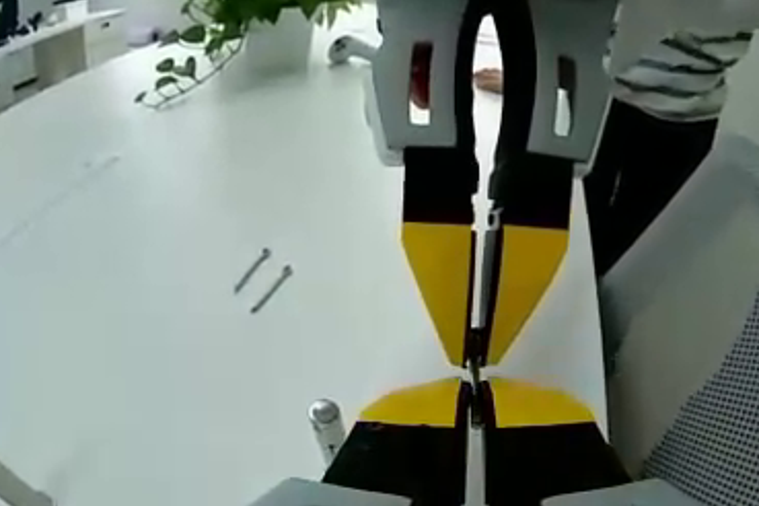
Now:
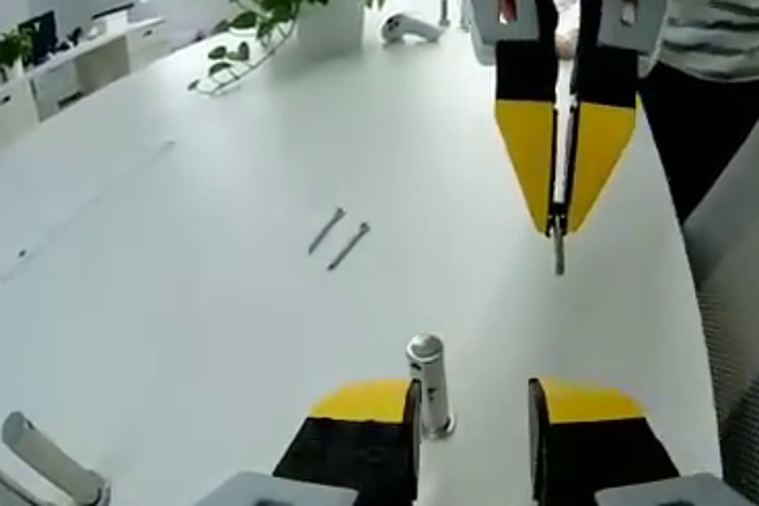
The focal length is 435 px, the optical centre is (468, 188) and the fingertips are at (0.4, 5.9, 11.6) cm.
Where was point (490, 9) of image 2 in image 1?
[399, 101]
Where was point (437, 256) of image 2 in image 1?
[353, 307]
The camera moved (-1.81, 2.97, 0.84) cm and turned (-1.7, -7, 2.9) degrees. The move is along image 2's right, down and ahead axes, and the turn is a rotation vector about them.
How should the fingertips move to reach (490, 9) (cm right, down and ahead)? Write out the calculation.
Same point in image 1: (399, 101)
Lens distortion: too large to triangulate
Depth by eye: about 15.2 cm
Right of the camera: about 0.8 cm
Down from the camera: about -6.7 cm
From the fingertips = (right, down, depth) - fingertips = (0.8, -6.7, 15.2) - (0.4, 5.9, 11.6) = (0.4, -12.6, 3.6) cm
If I closed now, would that point be between the fingertips? no
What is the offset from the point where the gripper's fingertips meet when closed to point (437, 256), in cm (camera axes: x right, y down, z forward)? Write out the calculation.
Same point in image 1: (353, 307)
Lens distortion: too large to triangulate
Depth by eye: about 29.3 cm
Right of the camera = (x - centre x) * depth / focal length = (437 - 468) * 29.3 / 435 = -2.1 cm
Down from the camera = (y - centre y) * depth / focal length = (256 - 188) * 29.3 / 435 = 4.6 cm
From the fingertips = (right, down, depth) - fingertips = (-2.1, 4.6, 29.3) - (0.4, 5.9, 11.6) = (-2.5, -1.3, 17.7) cm
If I closed now, would that point be between the fingertips? no
